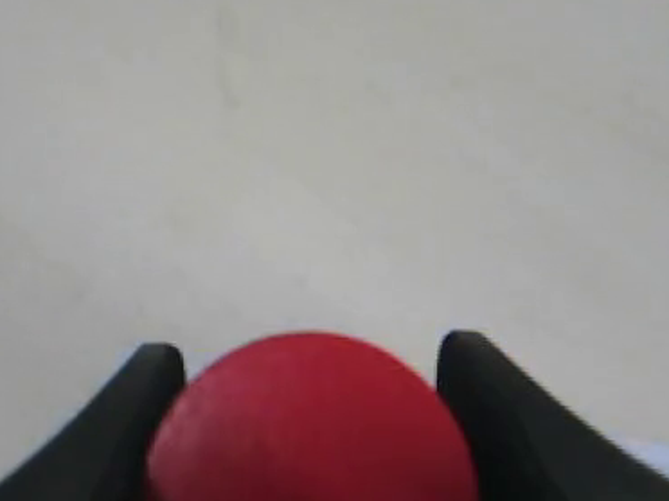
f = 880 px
What's the camera's distance to the surface at (216, 58), in cm? Leave out the unit.
21.7

Is the surface at (439, 412) more in the foreground than the surface at (27, 11)?
Yep.

Which is the more faraway one, the surface at (419, 105) or the surface at (441, 498)?
surface at (419, 105)

Range to the surface at (574, 295), in cm? Leave out the unit.
19.1

how about the surface at (558, 417), is it farther than 6 centimetres from the camera
Yep.

How far is the surface at (441, 498) located from the surface at (216, 58), in cm? Leave out the unit.
15.2

